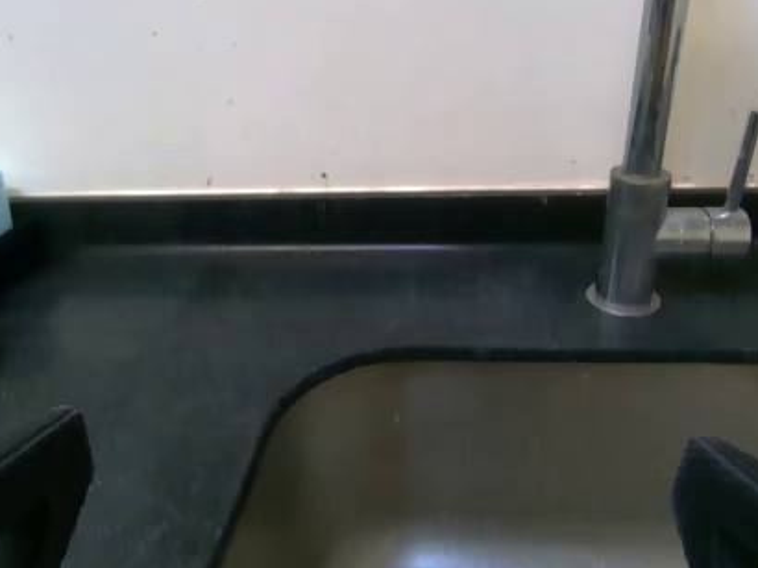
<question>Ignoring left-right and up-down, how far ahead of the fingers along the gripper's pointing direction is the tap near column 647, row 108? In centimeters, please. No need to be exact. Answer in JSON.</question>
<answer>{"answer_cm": 31}</answer>
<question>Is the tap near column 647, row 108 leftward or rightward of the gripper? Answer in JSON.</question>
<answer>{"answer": "right"}</answer>
